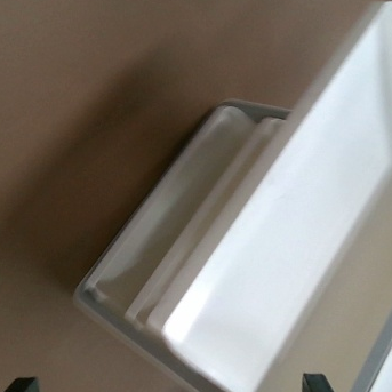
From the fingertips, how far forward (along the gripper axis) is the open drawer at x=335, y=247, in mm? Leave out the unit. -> 232
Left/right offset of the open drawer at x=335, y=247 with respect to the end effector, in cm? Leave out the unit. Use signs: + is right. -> 12.9
